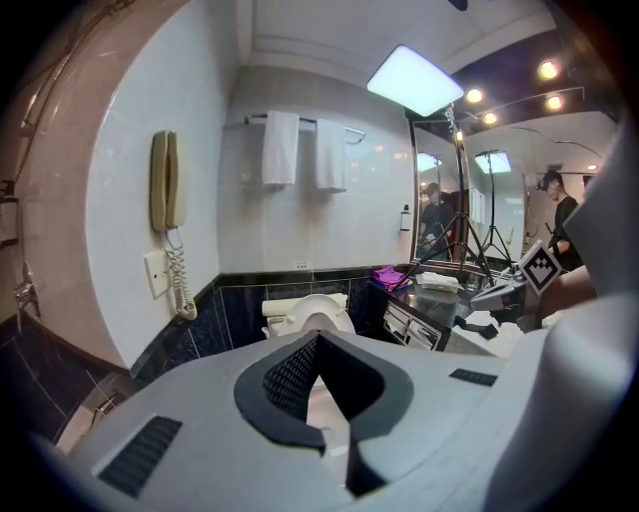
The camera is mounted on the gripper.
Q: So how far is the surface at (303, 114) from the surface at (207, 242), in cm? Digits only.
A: 77.4
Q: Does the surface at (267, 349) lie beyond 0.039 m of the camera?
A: yep
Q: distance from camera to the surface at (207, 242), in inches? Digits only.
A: 20.5
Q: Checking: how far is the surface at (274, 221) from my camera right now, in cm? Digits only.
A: 67.8
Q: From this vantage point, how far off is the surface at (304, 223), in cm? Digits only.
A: 71.8
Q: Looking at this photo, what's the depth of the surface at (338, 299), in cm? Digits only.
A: 75.9
